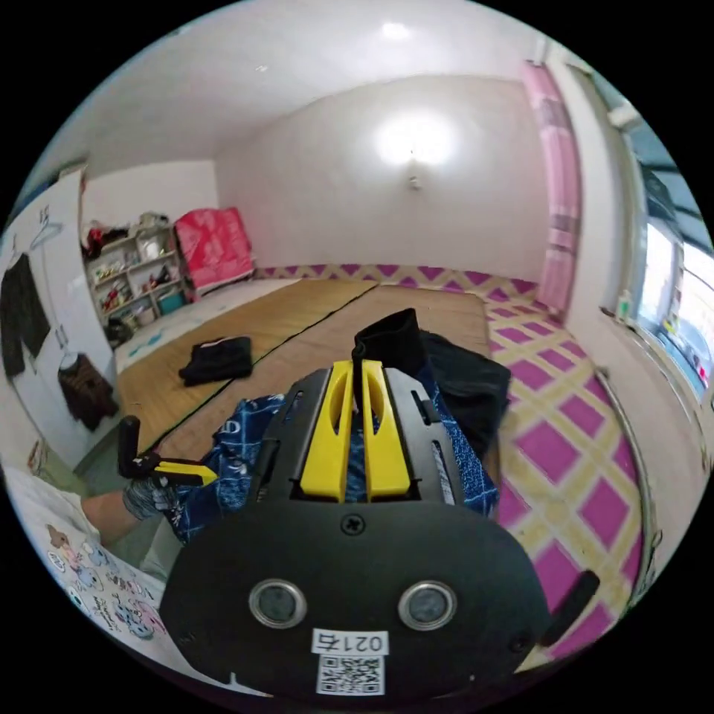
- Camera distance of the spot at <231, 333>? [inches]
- 41.1in
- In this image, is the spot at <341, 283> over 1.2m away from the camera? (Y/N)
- Y
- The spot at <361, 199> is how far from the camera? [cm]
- 155.5cm
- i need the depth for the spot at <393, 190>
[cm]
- 140.7cm
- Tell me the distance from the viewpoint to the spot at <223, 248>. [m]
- 2.055m
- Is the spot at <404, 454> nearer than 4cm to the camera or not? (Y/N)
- N
